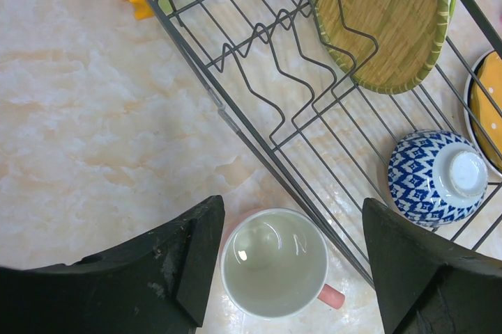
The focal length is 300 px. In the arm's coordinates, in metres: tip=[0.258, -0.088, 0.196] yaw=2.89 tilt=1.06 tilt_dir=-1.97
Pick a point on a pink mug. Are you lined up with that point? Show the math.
Pink mug: at (275, 262)
Spot straight below the gripper: (263, 210)
Offset right in the image ≈ 0.028 m
Offset up in the image ≈ -0.051 m
Image right, in the arm's axes = (cos(yaw), sin(yaw)) = (cos(2.89), sin(2.89)) = (-0.969, 0.249)
Image up, in the arm's axes = (-sin(yaw), cos(yaw)) = (-0.249, -0.969)
Move = offset right · image right + offset up · image up = 0.028 · (-0.969, 0.249) + (-0.051) · (-0.249, -0.969) = (-0.014, 0.056) m
Goal = tip + move = (0.258, -0.088) + (-0.014, 0.056) = (0.244, -0.032) m
Length of the move = √((-0.014)² + 0.056²) = 0.058 m
Lined up (within 0.02 m)? 0.058 ≥ 0.02, so no
